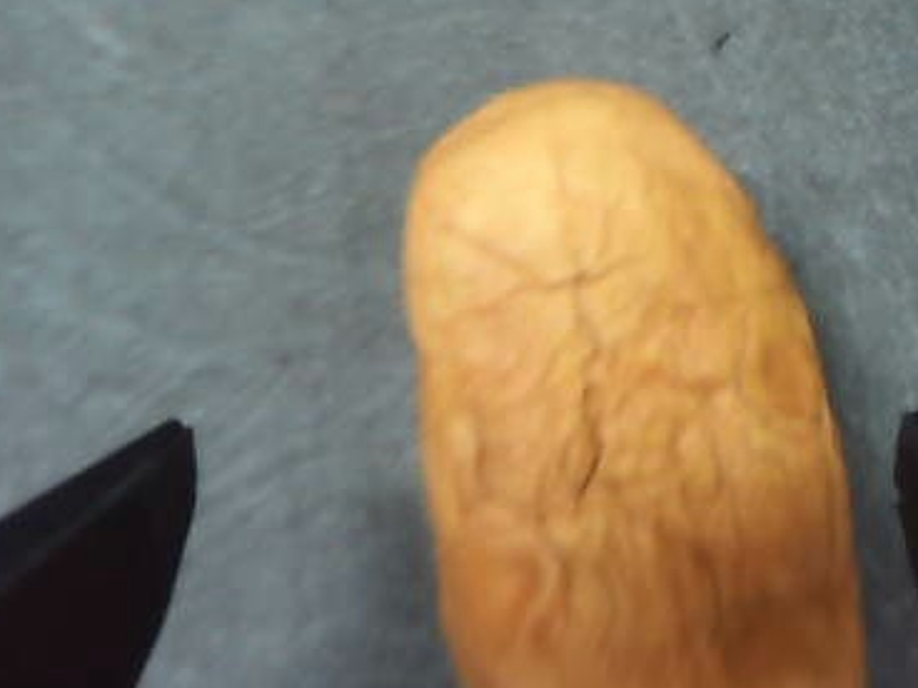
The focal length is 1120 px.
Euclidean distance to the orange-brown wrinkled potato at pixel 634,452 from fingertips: 1.0 centimetres
